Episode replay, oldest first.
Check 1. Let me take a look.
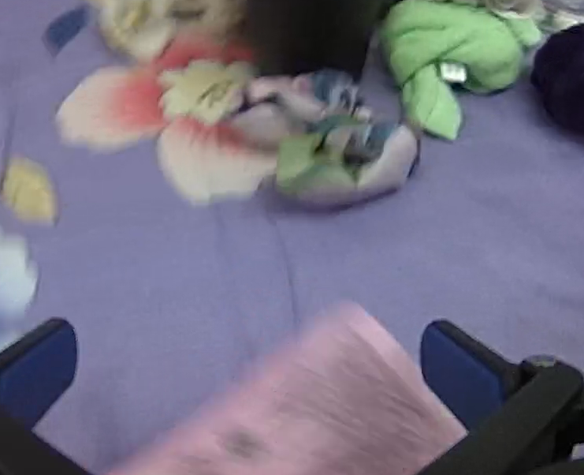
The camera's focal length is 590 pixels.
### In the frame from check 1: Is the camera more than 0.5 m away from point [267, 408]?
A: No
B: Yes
A

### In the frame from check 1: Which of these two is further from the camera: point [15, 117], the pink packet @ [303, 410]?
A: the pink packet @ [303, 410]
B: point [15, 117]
B

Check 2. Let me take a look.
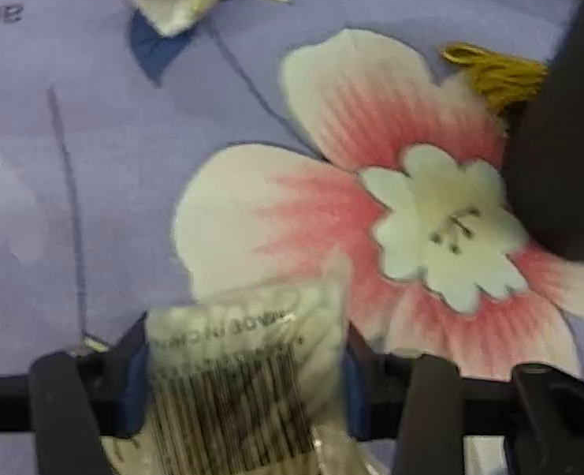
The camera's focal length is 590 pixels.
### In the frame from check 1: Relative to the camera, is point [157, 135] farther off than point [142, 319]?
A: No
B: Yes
B

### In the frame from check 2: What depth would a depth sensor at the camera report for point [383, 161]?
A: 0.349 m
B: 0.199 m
B

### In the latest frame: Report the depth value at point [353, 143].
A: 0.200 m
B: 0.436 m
A

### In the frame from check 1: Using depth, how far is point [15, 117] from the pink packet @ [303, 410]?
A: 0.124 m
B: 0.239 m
B

